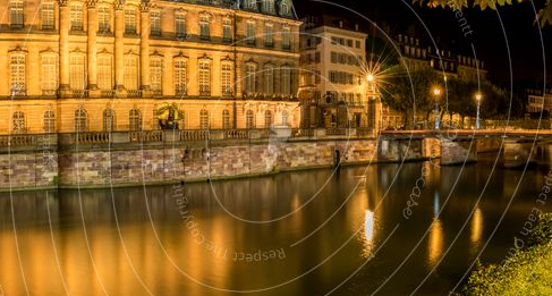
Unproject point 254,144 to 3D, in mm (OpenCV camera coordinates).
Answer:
(-1704, -262, 55922)

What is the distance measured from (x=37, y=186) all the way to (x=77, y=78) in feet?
35.3

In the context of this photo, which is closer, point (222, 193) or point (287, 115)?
point (222, 193)

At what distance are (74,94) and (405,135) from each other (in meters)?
32.9

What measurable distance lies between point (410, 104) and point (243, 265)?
180ft

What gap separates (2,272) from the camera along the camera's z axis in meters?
25.4

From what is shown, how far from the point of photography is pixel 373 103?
75.4 metres

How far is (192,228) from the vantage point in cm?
3458

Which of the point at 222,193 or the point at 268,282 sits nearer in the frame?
the point at 268,282

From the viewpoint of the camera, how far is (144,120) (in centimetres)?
5632

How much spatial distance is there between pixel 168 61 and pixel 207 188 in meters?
14.1

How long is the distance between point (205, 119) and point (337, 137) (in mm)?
12988

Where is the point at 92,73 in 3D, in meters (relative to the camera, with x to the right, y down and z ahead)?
(-13.69, -5.57, 52.94)

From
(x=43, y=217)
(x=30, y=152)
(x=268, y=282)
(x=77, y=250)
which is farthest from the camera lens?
(x=30, y=152)

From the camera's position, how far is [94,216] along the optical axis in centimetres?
3748

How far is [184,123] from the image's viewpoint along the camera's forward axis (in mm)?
58687

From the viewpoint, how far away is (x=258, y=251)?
94.4 ft

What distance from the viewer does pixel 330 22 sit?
7895cm

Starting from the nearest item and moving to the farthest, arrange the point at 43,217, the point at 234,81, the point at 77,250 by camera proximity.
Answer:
the point at 77,250 < the point at 43,217 < the point at 234,81

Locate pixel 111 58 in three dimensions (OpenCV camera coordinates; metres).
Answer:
(-12.47, -6.78, 53.92)

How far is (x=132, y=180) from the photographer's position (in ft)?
157

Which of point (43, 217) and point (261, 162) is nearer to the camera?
point (43, 217)

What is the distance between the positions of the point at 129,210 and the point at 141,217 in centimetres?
226
